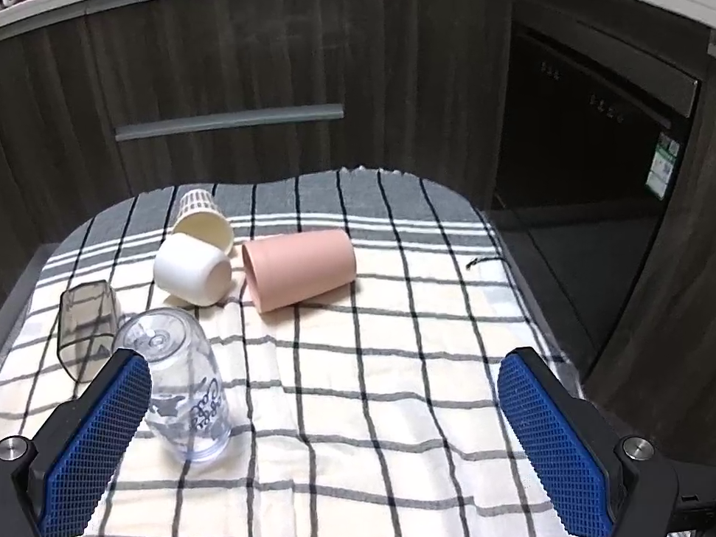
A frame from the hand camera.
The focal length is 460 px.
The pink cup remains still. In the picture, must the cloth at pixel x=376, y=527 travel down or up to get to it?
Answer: Up
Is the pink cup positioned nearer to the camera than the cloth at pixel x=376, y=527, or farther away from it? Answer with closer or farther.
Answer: Farther
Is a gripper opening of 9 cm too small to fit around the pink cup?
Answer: No
